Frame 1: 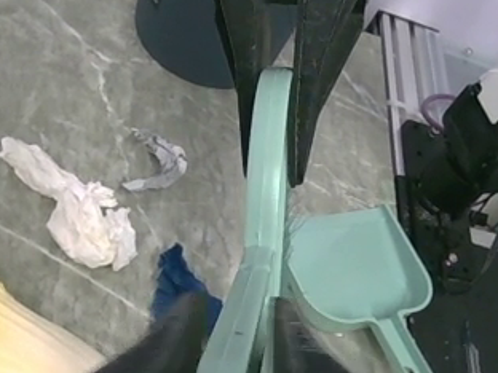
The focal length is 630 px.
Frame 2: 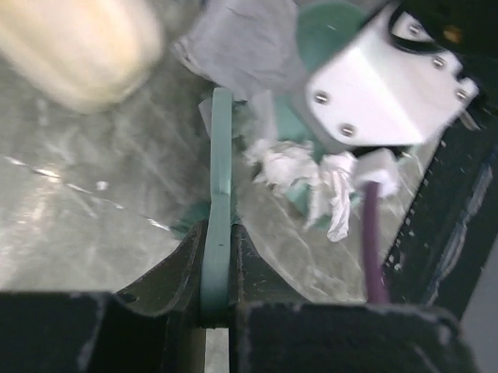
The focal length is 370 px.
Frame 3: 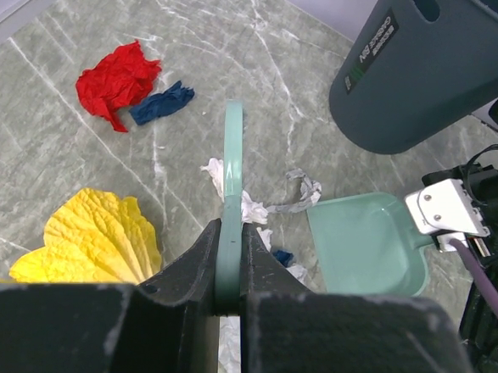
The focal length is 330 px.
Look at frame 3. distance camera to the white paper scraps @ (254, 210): 41 cm
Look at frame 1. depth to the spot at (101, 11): 67 cm
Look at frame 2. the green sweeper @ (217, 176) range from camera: 14 cm
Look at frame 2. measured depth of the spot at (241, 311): 4 cm
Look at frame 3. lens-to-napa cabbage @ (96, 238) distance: 28 cm
